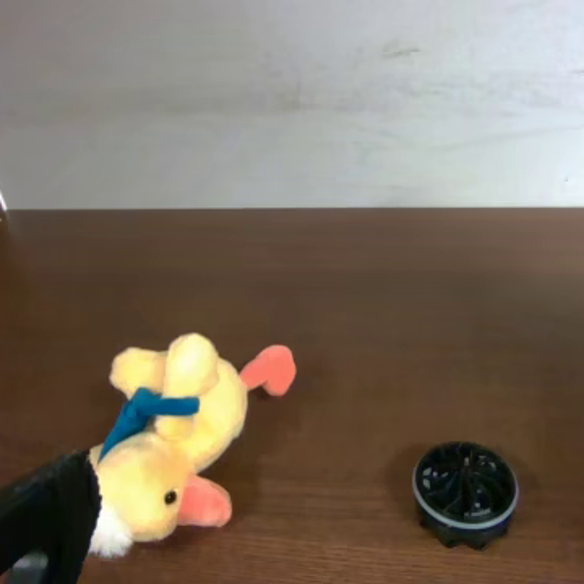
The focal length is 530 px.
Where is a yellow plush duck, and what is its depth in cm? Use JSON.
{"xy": [182, 386], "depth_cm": 27.6}
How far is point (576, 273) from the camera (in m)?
0.475
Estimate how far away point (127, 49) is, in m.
0.571
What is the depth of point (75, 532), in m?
0.088
